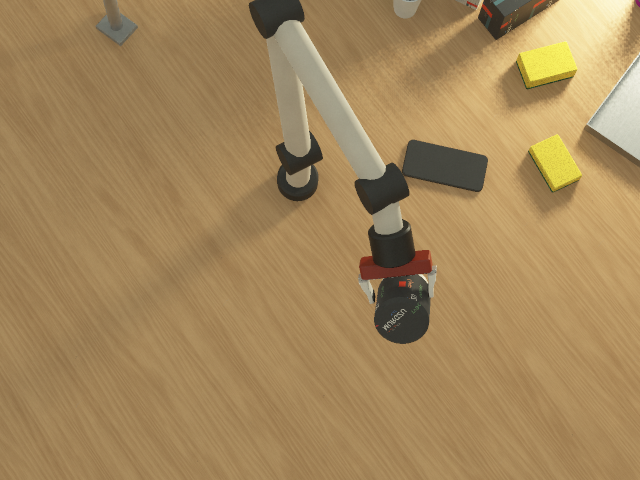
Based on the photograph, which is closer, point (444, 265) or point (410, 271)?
point (410, 271)

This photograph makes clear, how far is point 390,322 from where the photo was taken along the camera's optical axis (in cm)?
197.7

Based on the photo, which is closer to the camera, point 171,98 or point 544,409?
point 544,409

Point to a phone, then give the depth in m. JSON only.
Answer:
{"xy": [445, 165], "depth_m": 2.388}

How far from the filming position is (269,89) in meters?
2.433

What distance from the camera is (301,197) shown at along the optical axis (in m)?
2.340

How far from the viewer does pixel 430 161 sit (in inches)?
94.08

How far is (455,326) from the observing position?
7.540 feet

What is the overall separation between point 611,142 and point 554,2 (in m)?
0.328

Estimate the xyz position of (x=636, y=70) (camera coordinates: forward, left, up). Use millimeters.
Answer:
(2472, -641, 343)

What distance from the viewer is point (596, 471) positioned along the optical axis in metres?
2.225

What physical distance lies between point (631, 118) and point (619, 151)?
0.080 metres

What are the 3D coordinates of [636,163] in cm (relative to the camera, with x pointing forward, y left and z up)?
(240.6, -62.4, 15.1)

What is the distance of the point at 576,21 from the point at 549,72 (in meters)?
0.155

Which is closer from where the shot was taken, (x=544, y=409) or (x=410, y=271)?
(x=410, y=271)

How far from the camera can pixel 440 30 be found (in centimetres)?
248.7

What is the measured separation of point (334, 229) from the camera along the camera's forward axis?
2348 mm

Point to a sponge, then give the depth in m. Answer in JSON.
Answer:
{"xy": [555, 163], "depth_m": 2.380}

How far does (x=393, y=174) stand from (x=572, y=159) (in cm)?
61.6
